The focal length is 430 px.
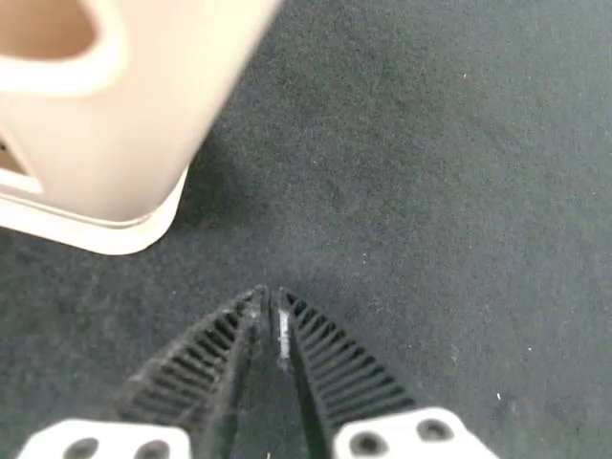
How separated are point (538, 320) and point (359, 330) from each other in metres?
0.080

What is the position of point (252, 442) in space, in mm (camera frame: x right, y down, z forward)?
(-14, 64, 128)

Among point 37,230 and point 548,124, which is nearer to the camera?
point 37,230

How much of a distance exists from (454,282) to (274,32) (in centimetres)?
11.4

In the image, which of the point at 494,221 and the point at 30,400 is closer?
the point at 30,400

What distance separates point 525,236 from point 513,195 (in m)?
0.018

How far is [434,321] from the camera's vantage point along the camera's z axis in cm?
15.9

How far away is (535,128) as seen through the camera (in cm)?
19.5

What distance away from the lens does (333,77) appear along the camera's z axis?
0.163 m

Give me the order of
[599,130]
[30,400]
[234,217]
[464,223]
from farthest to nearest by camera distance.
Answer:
1. [599,130]
2. [464,223]
3. [234,217]
4. [30,400]

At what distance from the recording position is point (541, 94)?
7.93 inches

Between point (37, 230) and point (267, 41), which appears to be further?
point (267, 41)

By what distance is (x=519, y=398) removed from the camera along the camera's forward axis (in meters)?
0.165

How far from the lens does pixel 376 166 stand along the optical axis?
0.533ft

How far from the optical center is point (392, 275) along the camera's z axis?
0.156m

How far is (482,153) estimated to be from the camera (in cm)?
18.2

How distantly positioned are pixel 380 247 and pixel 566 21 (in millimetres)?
166

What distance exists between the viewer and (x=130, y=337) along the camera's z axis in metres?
0.122

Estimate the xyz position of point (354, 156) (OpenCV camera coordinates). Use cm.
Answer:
(2.0, -2.4, 16.0)

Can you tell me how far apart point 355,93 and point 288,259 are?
7.0cm

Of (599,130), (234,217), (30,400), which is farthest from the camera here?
(599,130)

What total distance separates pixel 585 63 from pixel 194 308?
222mm

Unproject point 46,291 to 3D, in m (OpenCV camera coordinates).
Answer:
(-0.067, 0.018, 0.116)
